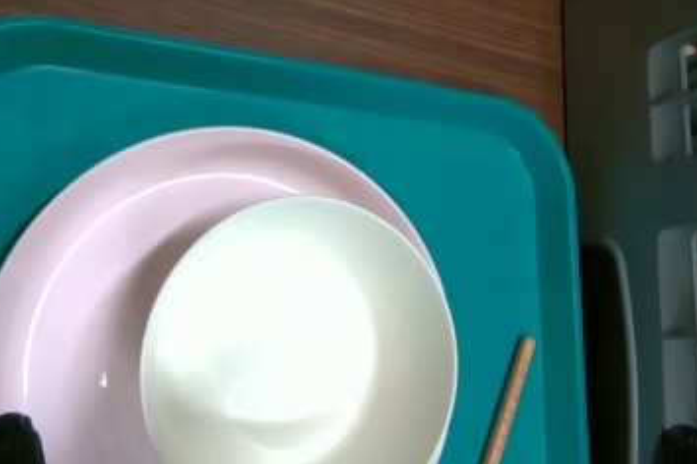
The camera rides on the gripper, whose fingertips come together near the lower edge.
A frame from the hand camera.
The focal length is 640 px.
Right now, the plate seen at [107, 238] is 17 centimetres from the gripper tips.
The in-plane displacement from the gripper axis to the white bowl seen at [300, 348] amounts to 2 centimetres left and 9 centimetres down.
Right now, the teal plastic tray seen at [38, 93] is 21 centimetres from the gripper tips.
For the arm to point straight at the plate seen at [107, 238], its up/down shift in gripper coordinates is 4 centimetres down.
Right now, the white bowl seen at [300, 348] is 18 centimetres from the gripper tips.
